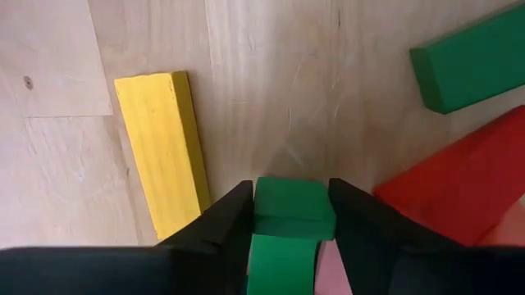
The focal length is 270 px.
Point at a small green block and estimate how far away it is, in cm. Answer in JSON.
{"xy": [283, 255], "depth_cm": 11.0}
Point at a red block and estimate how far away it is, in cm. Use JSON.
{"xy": [456, 192], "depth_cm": 9.5}
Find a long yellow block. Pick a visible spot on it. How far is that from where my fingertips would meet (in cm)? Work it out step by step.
Where the fingertips would meet: pixel (289, 196), depth ~ 11.0 cm
Long yellow block: pixel (153, 94), depth ~ 9.7 cm
Forward = object depth - fingertip depth = 9.7 - 11.0 = -1.3 cm
Right of the fingertips ~ -5.1 cm
Down from the fingertips ~ -3.9 cm
Distance = sqrt(forward**2 + right**2 + down**2) = sqrt((-1.3)**2 + (-5.1)**2 + (-3.9)**2) = 6.6 cm
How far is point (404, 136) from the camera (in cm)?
10.7
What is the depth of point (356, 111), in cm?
10.6
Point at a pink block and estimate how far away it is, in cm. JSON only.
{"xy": [332, 283], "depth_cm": 11.7}
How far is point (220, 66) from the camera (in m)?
0.105
